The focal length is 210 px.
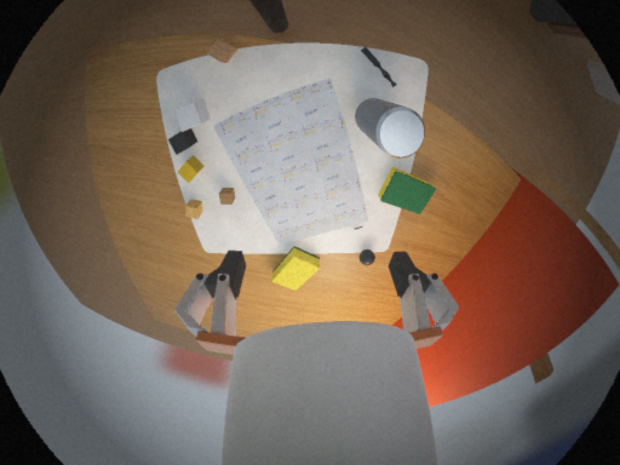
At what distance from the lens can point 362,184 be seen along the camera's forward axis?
1.278ft

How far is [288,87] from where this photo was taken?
27.3cm

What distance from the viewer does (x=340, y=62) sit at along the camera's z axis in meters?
0.246

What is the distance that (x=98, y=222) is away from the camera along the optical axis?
127.2cm

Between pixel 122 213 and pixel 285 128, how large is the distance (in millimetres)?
487

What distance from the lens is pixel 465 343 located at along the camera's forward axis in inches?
17.33

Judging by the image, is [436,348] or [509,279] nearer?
[509,279]

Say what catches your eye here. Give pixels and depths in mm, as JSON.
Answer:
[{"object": "can", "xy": [391, 126], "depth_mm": 206}, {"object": "cube", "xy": [227, 195], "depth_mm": 370}, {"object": "sponge", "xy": [406, 190], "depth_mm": 368}, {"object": "block", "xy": [222, 51], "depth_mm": 204}]

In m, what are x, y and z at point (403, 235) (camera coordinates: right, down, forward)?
(0.228, 0.007, 0.477)

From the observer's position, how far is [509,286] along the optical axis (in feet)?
1.180

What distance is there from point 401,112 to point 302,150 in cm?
19.0

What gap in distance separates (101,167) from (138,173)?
14.0 centimetres

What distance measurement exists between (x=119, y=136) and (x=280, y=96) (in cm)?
35.8

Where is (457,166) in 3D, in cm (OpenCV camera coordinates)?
(31.2, -14.0, 35.5)

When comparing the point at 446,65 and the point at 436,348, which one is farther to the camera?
the point at 446,65

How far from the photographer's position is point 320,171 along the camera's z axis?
371 mm

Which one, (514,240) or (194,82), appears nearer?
(194,82)

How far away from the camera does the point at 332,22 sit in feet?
2.003
